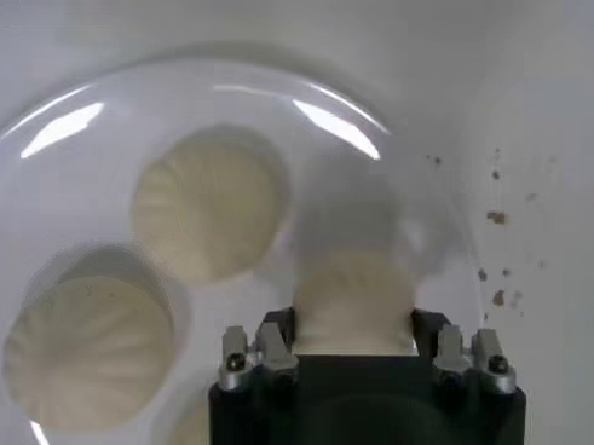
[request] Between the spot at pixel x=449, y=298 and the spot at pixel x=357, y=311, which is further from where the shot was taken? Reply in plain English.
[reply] I think the spot at pixel x=449, y=298.
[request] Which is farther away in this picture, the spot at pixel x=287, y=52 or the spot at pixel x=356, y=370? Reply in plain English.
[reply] The spot at pixel x=287, y=52 is deeper.
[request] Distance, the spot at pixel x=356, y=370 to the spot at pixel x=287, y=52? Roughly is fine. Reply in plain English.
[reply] The distance is about 8 inches.
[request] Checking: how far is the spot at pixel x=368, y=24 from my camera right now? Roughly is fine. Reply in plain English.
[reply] The spot at pixel x=368, y=24 sits about 11 inches away.
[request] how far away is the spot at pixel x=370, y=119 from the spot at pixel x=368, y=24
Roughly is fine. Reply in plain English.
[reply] They're about 3 inches apart.
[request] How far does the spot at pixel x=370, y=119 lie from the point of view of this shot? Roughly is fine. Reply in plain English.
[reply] About 11 inches from the camera.
